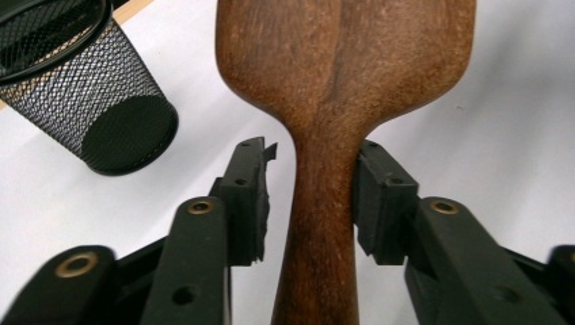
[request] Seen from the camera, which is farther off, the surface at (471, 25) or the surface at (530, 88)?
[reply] The more distant is the surface at (530, 88).
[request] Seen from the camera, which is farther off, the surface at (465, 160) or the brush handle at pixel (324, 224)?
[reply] The more distant is the surface at (465, 160).
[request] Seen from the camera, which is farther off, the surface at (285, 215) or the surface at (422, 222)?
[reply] The more distant is the surface at (285, 215).
